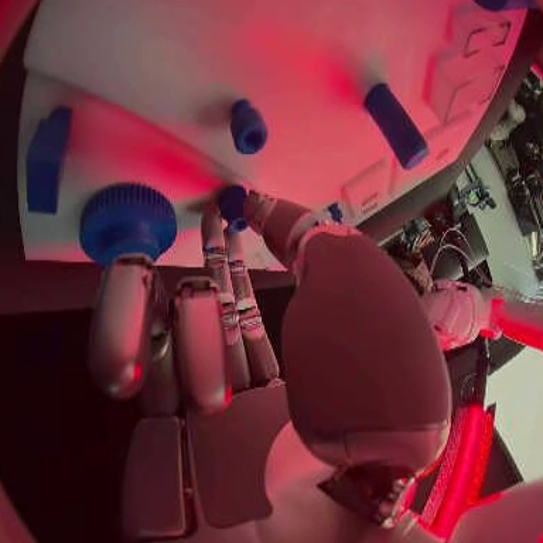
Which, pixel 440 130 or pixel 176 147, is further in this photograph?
pixel 440 130

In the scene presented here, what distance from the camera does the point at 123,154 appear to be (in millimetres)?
65

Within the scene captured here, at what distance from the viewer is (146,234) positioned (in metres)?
0.095

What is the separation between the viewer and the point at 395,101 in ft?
0.225

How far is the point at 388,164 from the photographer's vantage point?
0.522 ft

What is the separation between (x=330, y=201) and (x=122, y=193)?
0.618ft

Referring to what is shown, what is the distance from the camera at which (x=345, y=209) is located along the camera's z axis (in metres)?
0.231

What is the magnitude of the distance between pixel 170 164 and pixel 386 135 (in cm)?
10.7

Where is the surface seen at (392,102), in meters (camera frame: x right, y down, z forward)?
(0.059, -0.068, 0.069)

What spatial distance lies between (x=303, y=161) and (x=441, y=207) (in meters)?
0.690

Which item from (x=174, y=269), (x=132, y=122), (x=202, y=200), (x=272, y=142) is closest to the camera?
(x=132, y=122)

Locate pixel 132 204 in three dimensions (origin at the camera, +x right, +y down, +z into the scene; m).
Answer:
(-0.074, -0.028, 0.084)

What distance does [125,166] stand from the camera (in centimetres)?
7.1

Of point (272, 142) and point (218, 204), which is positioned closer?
point (272, 142)

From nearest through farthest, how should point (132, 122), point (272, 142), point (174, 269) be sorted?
point (132, 122) < point (272, 142) < point (174, 269)

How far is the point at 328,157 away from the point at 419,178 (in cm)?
22.9

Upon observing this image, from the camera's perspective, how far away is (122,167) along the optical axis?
0.070 metres

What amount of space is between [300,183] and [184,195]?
0.282 ft

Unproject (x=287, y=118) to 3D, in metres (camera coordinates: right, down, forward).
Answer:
(0.007, -0.058, 0.079)

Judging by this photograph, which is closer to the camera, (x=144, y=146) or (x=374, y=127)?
(x=144, y=146)

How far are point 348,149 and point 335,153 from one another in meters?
0.010

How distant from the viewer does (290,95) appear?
0.226 feet

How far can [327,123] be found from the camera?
0.090m
